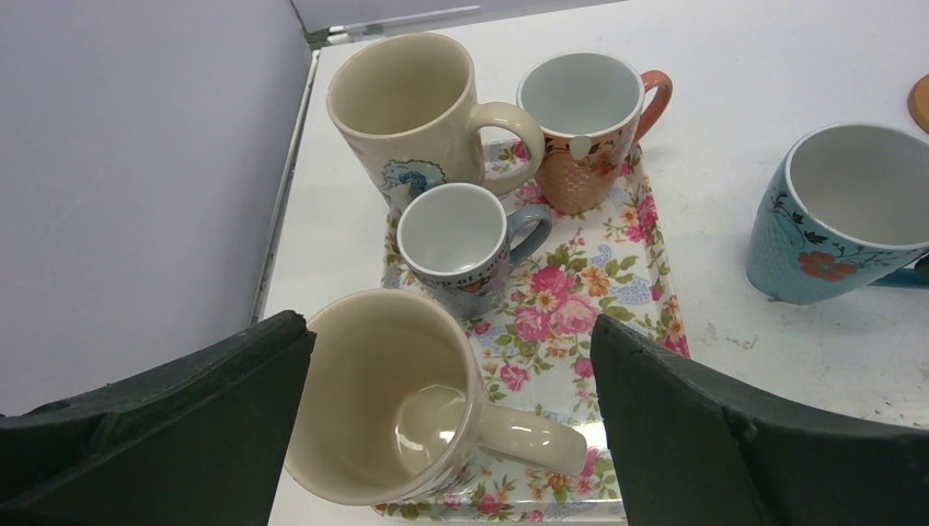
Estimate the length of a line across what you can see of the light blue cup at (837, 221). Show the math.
Real size ≈ 9.9 cm
Endpoints: (837, 126), (837, 295)
Size in the image = 295 − 126 = 169 px
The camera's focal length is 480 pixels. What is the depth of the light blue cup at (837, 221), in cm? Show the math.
Distance = focal length × real size / size in the image = 480 × 9.9 / 169 = 28.1 cm
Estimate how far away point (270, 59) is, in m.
0.511
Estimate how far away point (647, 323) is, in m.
0.333
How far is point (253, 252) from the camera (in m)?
0.459
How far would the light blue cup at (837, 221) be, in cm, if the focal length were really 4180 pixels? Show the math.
Distance = focal length × real size / size in the image = 4180 × 9.9 / 169 = 244.9 cm
